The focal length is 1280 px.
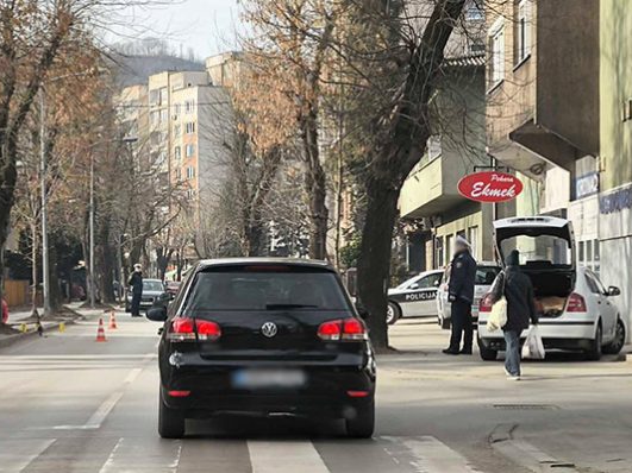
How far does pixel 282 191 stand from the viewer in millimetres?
56955

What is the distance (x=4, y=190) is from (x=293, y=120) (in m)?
8.23

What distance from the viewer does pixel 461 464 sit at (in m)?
10.5

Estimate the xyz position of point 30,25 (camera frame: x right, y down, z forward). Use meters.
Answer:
(-5.99, -4.43, 27.00)

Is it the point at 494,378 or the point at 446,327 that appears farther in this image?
the point at 446,327

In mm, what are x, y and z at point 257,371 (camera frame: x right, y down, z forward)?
(-503, 1166, 11091)

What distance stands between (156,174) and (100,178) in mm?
12393

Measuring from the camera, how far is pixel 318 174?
3747 centimetres

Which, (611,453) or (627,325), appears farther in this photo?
(627,325)

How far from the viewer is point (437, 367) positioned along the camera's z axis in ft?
66.2

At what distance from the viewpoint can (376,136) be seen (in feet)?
78.0

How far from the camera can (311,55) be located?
3141 centimetres

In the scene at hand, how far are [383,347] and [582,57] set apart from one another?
309 inches

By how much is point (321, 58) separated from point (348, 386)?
63.5ft

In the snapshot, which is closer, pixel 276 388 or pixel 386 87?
pixel 276 388

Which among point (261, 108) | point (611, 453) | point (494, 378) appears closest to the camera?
point (611, 453)

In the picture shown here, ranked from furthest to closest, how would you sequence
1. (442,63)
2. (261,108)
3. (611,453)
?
1. (261,108)
2. (442,63)
3. (611,453)

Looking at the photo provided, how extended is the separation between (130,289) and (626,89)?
29866 mm

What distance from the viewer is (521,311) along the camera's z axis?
17.3 meters

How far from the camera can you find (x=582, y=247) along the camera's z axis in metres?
29.4

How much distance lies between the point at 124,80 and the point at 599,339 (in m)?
39.7

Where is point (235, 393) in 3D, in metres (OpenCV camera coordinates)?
(-0.70, 1.36, 11.09)

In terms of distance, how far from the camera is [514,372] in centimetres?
1766
